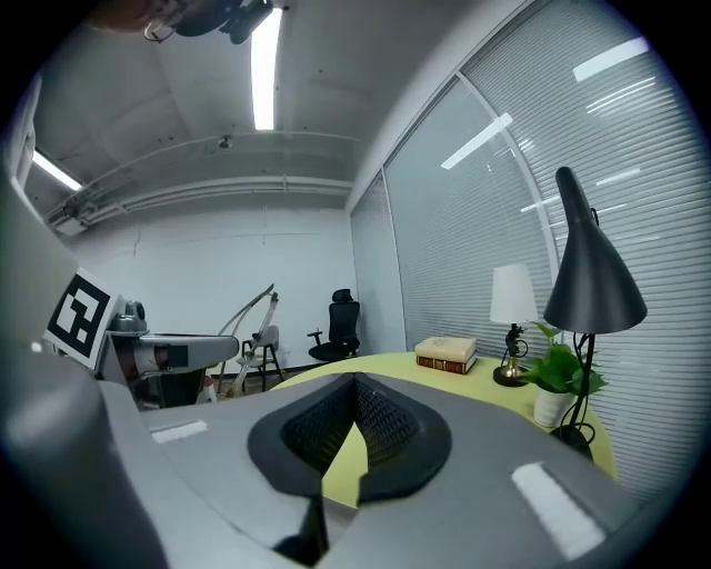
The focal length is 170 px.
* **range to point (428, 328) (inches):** 44.8
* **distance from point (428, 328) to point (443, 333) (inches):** 5.7
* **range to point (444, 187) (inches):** 35.4
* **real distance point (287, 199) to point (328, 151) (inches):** 40.5
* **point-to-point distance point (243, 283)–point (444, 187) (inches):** 103.5
